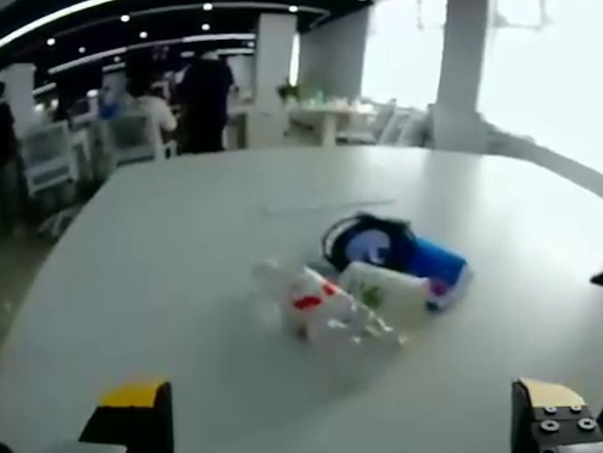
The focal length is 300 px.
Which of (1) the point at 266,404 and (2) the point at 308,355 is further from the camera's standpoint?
(2) the point at 308,355

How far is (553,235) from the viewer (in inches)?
21.23

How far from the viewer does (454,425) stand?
0.18 metres

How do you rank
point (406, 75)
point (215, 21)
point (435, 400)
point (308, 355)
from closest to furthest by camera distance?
1. point (435, 400)
2. point (308, 355)
3. point (406, 75)
4. point (215, 21)

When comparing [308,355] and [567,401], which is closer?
[567,401]

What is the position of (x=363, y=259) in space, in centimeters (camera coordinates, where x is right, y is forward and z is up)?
(8.4, 39.7, -4.4)

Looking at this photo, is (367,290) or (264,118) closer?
(367,290)

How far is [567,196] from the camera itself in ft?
3.07

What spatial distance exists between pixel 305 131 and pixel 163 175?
377.4cm

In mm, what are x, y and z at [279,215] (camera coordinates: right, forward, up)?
(-42, 554, 20)

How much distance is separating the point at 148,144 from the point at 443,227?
2264 mm

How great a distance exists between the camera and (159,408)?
78mm

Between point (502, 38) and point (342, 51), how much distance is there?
3235mm

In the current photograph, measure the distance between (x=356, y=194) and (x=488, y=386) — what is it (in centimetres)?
50.7

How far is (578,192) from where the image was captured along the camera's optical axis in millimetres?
1090

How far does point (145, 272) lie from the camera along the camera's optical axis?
15.03 inches

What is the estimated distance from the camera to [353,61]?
4383 mm

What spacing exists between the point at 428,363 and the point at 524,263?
330 millimetres

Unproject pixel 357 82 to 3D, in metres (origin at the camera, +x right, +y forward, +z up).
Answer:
(0.836, 4.381, 2.351)

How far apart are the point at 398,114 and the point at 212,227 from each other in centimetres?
221.9

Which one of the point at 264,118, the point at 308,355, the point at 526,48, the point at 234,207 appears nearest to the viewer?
the point at 308,355

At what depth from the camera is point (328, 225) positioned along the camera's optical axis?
1.702 ft

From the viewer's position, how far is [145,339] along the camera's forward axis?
0.891 ft
